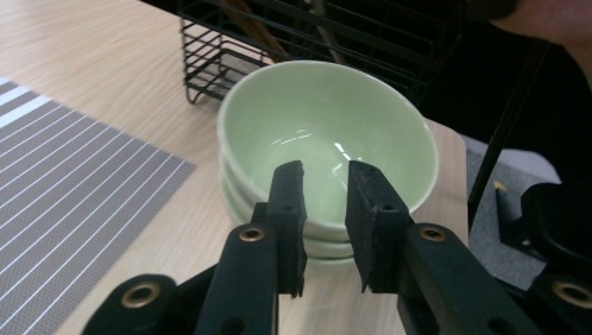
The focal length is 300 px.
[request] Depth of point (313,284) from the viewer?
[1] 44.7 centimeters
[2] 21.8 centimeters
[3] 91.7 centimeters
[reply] [2]
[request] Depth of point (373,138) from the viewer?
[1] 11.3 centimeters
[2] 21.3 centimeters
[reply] [2]
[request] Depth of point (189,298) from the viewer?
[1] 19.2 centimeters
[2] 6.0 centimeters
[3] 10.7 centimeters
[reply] [2]
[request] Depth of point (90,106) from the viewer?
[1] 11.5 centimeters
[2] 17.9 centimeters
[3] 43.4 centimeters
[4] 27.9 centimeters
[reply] [4]
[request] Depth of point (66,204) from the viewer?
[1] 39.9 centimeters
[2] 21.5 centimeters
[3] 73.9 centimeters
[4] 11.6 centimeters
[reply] [2]
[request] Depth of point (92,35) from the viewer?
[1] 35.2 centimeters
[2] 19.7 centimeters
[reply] [1]
